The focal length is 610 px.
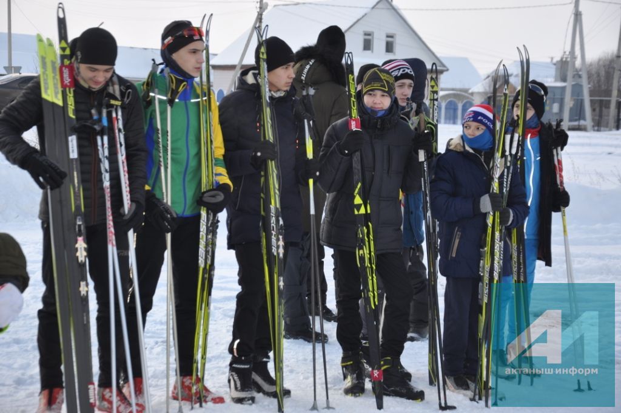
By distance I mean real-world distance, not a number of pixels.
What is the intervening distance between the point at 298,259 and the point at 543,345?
6.14 ft

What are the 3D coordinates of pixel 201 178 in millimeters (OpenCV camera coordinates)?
(-579, -149, 3246)

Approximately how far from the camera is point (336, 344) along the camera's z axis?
4496 millimetres

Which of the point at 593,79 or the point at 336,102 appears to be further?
the point at 593,79

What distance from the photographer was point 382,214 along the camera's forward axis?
355cm

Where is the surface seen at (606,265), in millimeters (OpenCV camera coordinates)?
(3281, 648, 6801)

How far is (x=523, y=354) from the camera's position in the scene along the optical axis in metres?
4.06

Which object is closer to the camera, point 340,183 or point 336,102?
point 340,183

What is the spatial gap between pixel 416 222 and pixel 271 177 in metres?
1.51

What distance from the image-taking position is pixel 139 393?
3.27 meters

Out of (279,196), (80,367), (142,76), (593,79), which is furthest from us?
(593,79)

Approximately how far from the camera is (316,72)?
15.6 feet

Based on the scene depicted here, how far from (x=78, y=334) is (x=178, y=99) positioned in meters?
1.26

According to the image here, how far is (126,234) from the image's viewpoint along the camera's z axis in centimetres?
307

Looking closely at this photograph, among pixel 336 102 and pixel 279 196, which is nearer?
pixel 279 196

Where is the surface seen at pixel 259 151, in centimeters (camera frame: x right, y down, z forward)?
(-27, -29, 321)

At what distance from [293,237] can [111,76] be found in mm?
1333

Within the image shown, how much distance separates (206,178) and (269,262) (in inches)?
22.5

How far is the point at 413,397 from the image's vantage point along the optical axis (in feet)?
11.4

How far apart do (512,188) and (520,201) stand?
0.09m

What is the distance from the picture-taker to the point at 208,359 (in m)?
4.07

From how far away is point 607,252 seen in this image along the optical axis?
7.49 meters

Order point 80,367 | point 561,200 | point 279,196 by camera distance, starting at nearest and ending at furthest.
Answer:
1. point 80,367
2. point 279,196
3. point 561,200
